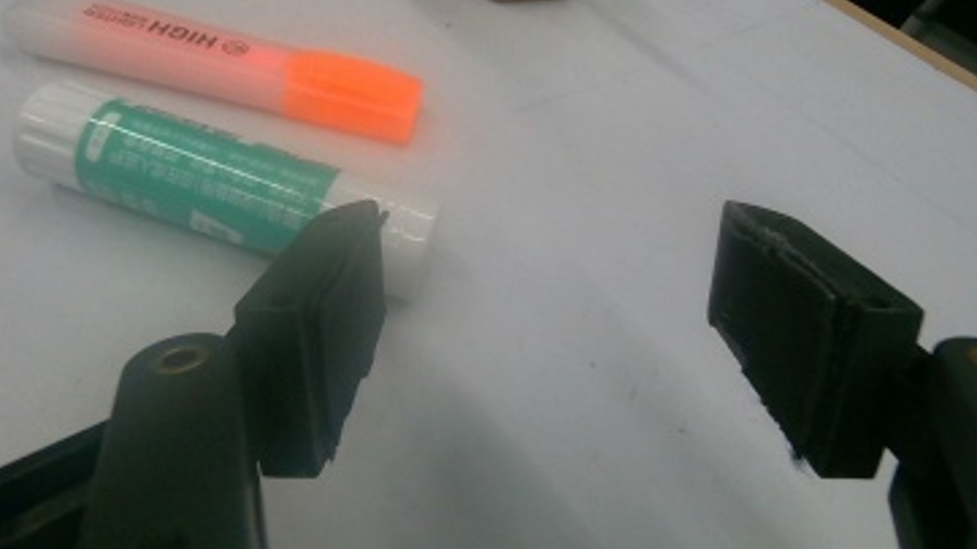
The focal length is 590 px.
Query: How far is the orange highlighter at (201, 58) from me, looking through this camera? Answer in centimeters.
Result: I'd estimate 17.4 centimeters.
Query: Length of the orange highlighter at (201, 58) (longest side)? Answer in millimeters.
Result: Approximately 121 millimeters.
